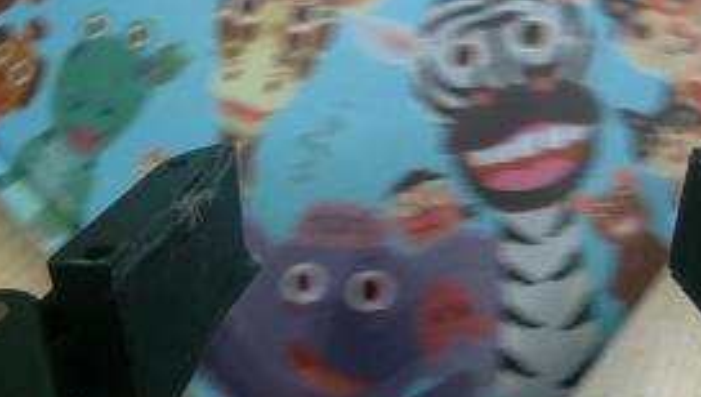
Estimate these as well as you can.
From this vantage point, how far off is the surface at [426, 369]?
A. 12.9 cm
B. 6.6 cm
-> A
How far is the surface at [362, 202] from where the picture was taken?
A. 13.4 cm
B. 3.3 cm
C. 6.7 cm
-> A
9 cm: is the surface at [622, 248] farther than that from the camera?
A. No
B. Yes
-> B
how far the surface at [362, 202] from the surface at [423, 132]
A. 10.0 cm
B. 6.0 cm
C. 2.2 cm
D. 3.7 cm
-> C
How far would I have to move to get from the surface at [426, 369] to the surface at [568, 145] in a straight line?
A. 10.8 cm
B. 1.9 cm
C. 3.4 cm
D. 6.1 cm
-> D
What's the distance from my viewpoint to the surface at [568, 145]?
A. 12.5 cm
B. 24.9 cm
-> A
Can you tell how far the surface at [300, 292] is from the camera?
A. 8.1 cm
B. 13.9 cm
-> B
